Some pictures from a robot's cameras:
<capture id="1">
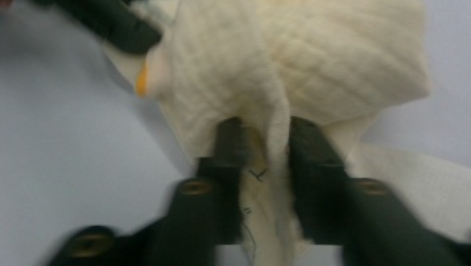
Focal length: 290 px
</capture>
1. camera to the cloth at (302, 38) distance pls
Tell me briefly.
The depth is 3.6 inches.
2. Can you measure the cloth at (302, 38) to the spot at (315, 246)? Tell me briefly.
Estimated: 2.8 inches.
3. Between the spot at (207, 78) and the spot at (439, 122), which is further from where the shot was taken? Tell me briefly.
The spot at (439, 122) is deeper.
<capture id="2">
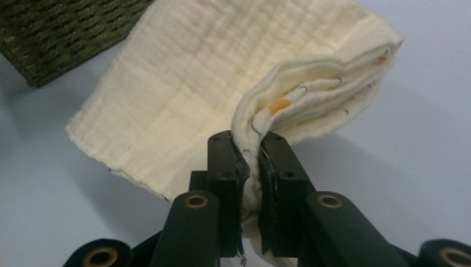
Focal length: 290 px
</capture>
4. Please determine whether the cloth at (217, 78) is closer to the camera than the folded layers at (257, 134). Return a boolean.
False
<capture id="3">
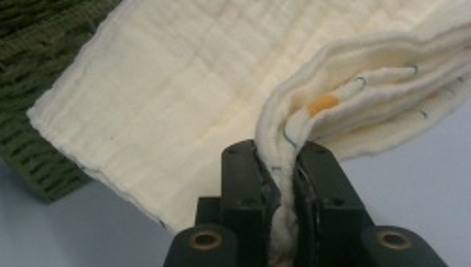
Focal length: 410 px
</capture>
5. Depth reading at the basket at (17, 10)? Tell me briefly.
17.5 inches, roughly.
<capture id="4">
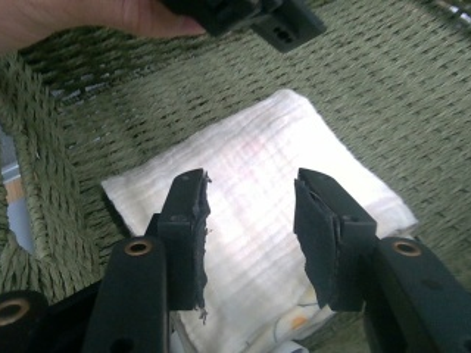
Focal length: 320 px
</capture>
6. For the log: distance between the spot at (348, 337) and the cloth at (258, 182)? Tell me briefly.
Close to 3.9 inches.
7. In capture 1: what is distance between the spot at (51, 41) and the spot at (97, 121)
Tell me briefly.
Roughly 2.8 inches.
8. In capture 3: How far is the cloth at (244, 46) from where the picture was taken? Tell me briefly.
I'd say 6.4 inches.
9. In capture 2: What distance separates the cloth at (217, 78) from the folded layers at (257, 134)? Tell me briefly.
Around 2.9 inches, point to point.
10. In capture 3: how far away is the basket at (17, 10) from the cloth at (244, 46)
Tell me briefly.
I get 15.0 inches.
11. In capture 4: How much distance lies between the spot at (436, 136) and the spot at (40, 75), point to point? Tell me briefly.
Around 11.8 inches, point to point.
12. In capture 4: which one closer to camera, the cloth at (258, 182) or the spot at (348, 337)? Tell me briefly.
The spot at (348, 337) is in front.
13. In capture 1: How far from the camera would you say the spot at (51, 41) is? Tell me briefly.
It's 7.3 inches away.
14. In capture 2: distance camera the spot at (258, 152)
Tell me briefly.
Somewhere near 3.7 inches.
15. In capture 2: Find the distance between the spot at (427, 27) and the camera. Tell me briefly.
Roughly 11.3 inches.
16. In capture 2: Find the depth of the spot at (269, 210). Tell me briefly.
Approximately 3.2 inches.
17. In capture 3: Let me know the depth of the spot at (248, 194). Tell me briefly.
Close to 3.2 inches.
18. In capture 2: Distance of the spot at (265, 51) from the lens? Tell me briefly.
Looks like 6.6 inches.
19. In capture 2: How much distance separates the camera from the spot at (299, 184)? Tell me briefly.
It's 3.0 inches away.
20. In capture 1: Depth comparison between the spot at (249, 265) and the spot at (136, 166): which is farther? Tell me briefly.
The farther one is the spot at (136, 166).
